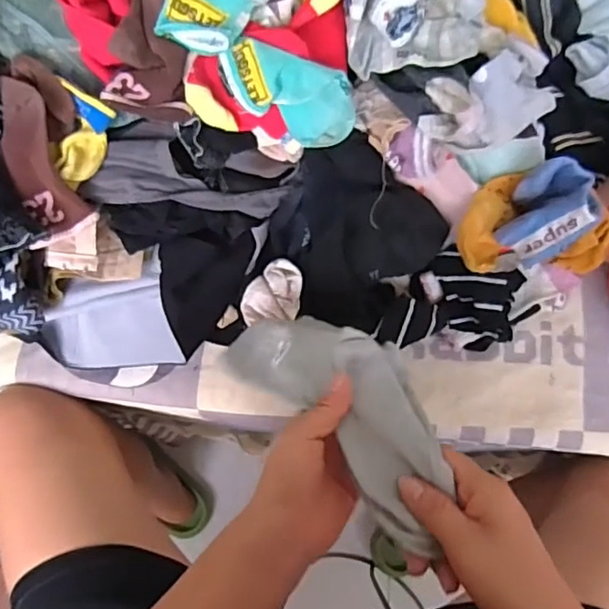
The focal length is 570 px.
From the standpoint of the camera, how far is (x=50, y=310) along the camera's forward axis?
53.6 centimetres

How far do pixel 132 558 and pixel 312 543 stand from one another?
21.5 cm

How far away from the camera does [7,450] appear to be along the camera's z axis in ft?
1.73

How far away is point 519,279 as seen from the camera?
0.54 m

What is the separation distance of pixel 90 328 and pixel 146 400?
91mm

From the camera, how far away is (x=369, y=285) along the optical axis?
53.4 cm

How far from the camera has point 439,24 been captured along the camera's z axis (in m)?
0.49

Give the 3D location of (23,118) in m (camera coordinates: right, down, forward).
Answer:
(-0.222, -0.147, 0.451)

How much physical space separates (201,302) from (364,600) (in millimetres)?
509

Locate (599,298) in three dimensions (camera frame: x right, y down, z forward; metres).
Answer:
(0.301, -0.006, 0.581)

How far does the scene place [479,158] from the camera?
532 millimetres

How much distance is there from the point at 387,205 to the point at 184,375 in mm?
262

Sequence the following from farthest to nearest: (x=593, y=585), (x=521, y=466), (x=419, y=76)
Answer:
(x=521, y=466) > (x=593, y=585) > (x=419, y=76)

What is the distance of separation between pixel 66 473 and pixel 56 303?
0.518ft

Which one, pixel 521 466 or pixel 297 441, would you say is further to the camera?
pixel 521 466

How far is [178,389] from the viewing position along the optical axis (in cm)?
57.6

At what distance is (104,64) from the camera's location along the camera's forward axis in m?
0.47

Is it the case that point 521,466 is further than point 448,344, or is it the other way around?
point 521,466

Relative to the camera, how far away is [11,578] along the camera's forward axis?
1.629 feet

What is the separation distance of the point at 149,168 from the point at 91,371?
0.737 ft

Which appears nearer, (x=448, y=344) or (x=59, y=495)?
(x=59, y=495)

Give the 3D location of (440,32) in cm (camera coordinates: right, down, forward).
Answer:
(11.6, -23.2, 48.6)

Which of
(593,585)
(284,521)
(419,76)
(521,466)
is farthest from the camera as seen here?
(521,466)
